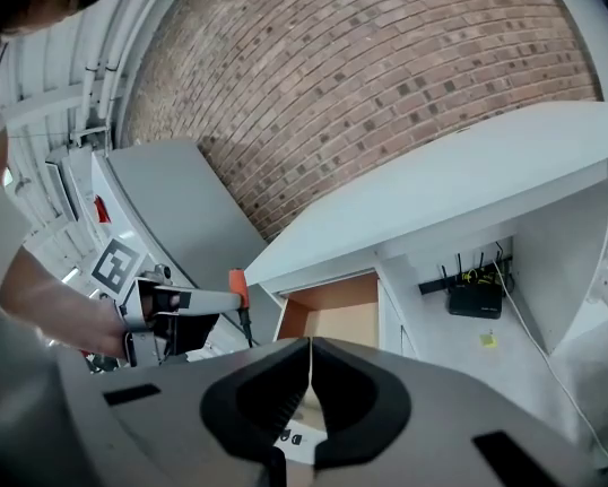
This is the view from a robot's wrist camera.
Which of the drawer @ column 335, row 307 or the point at column 348, row 133 is the shorter distance from the camera?
Answer: the drawer @ column 335, row 307
Please report the distance between the lens and the point at column 467, row 244. Answer in centimetres.
Answer: 54.6 cm
The point at column 432, row 289 or the point at column 198, row 264, which one's closer?
Answer: the point at column 198, row 264
